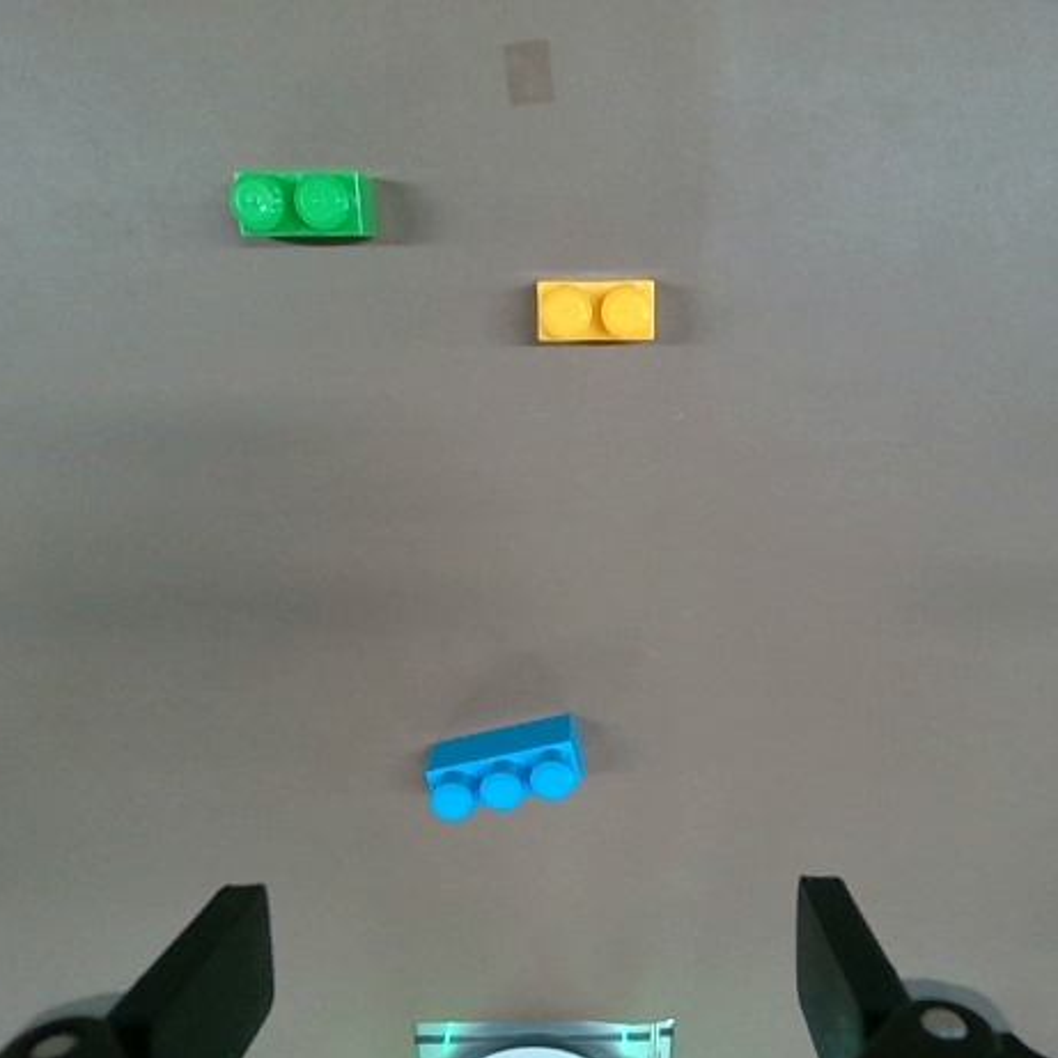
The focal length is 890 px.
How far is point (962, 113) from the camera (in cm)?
47.9
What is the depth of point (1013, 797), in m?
0.619
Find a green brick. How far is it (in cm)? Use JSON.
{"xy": [274, 200], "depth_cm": 43.9}
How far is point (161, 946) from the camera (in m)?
0.641
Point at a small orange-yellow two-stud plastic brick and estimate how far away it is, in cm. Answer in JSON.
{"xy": [574, 308], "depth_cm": 46.3}
